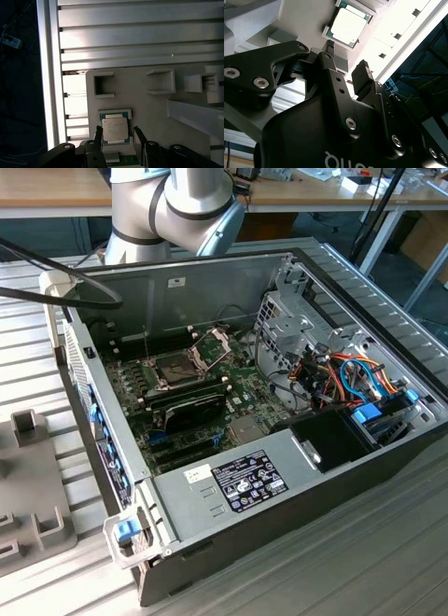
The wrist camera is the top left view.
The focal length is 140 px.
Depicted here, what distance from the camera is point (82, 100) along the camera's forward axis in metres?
0.252

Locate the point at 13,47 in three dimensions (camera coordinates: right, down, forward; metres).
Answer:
(-0.759, -0.303, 1.068)

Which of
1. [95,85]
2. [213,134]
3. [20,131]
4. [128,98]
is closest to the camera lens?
[213,134]

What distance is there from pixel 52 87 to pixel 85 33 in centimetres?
11.5

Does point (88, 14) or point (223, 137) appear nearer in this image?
point (223, 137)

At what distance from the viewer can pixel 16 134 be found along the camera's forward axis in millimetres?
1082

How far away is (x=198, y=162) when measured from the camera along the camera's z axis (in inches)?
3.31

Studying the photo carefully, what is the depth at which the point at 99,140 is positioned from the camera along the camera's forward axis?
0.387 ft

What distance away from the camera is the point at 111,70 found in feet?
0.812

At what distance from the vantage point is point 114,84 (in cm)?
24.6

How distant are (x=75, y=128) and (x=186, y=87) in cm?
21.2

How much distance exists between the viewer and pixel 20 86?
1.069 meters

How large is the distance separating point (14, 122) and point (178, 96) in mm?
1238

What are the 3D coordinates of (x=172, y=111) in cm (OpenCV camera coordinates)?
(10.3, 4.2, 23.3)

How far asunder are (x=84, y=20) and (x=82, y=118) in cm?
17.8

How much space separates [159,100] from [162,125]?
0.045 meters

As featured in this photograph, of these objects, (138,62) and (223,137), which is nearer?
(223,137)

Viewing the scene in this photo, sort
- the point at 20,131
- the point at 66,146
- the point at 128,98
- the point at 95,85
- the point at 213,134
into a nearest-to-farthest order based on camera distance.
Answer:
the point at 66,146 < the point at 213,134 < the point at 95,85 < the point at 128,98 < the point at 20,131

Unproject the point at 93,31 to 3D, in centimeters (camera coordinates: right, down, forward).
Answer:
(-3.3, -10.0, 25.1)

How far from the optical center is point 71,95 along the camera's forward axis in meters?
0.254

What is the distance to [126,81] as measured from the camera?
24.7 centimetres

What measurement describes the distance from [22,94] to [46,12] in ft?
3.363

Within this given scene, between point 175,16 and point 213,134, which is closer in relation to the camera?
point 213,134
